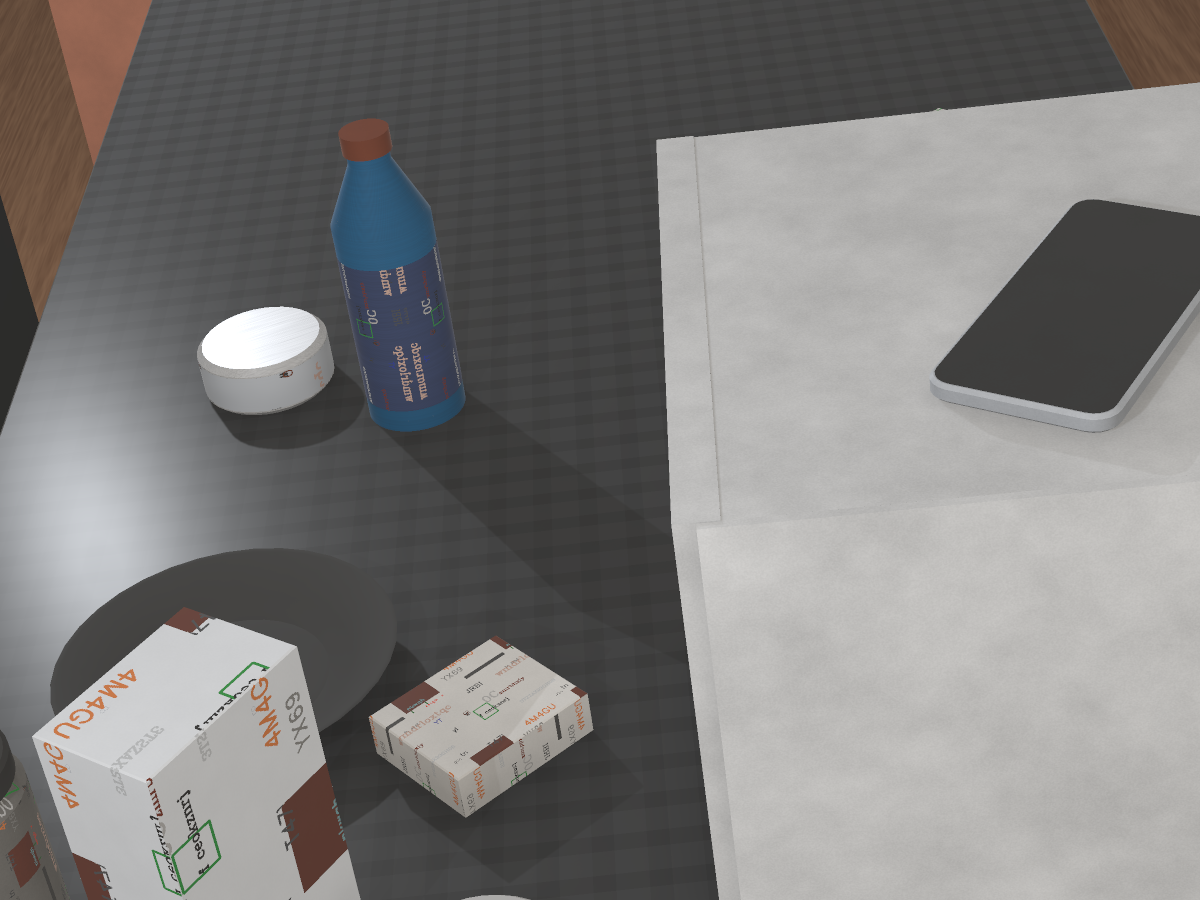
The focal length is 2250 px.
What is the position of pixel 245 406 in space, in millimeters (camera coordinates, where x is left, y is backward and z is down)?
(226, -1437, -28)

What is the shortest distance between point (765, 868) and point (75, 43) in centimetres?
216.7

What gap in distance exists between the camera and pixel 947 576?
79.3 cm

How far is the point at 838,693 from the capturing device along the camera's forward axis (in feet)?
2.699

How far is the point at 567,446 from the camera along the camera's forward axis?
1.371 m

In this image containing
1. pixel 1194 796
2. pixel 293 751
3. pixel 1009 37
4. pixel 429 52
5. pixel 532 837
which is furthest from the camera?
pixel 429 52

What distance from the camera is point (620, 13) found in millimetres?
1913

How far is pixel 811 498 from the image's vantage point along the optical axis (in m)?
0.789

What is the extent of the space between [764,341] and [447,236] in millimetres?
765

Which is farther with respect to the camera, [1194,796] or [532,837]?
[532,837]

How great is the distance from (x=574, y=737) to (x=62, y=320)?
618 millimetres

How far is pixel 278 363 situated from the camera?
1.427 meters

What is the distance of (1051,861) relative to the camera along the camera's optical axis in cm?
86.9

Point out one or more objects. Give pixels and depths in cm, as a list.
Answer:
- box [481,725]: 112.5 cm
- phone [1081,319]: 84.9 cm

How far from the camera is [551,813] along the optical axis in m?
1.103

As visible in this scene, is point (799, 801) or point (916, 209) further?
point (916, 209)

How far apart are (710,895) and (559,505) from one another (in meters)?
0.335

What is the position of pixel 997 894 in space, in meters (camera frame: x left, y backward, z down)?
(-0.155, -0.879, 0.174)
